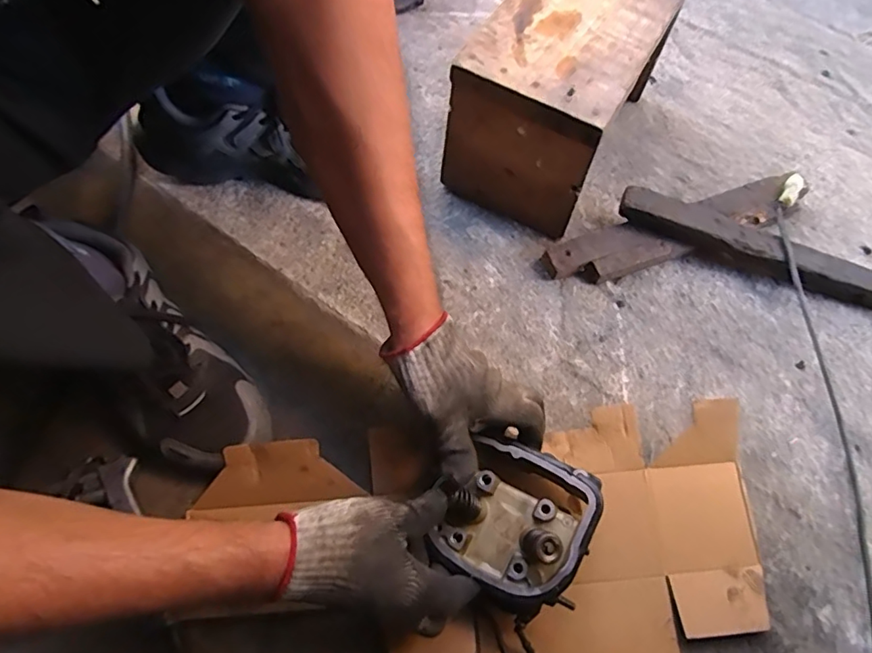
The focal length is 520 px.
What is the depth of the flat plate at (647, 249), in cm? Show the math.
Endpoints: (542, 255), (797, 178)
True span ≈ 30.2 cm
Span in pixels = √((797 − 542)² + (255 − 178)²) = 266 px
Depth = focal length × true span ÷ span in pixels = 520 × 30.2 ÷ 266 = 59.0 cm
